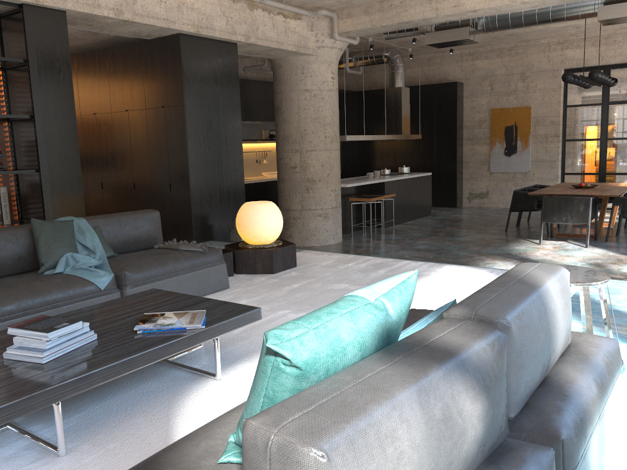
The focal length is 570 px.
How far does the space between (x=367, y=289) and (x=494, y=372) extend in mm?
383

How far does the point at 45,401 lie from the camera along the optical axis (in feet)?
6.94

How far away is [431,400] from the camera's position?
4.00 ft

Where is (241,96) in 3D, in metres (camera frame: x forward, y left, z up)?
(11.46, 1.46, 2.80)

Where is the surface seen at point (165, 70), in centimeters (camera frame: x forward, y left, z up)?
(701, 183, 203)

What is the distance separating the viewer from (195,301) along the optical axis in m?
3.27

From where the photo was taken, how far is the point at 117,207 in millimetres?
7974

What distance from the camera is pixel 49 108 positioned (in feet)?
18.0

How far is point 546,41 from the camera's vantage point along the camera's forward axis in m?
12.6

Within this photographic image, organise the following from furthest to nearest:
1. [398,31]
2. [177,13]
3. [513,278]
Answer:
[398,31], [177,13], [513,278]

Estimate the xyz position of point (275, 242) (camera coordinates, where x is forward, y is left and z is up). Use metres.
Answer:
(5.58, 0.38, -0.07)

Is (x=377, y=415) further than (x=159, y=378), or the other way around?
(x=159, y=378)

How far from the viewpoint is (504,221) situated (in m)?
11.3

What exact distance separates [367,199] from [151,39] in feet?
14.5

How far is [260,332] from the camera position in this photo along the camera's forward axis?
12.0 feet

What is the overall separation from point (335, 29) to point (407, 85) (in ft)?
21.2

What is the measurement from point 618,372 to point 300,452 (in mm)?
1724

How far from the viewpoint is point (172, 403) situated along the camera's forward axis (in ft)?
8.67

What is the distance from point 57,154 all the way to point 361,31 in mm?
4982

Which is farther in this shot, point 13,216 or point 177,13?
point 177,13

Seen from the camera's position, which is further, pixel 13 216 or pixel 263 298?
pixel 13 216

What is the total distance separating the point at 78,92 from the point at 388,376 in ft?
26.6

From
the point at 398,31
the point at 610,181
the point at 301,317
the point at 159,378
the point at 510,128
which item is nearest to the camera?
the point at 301,317
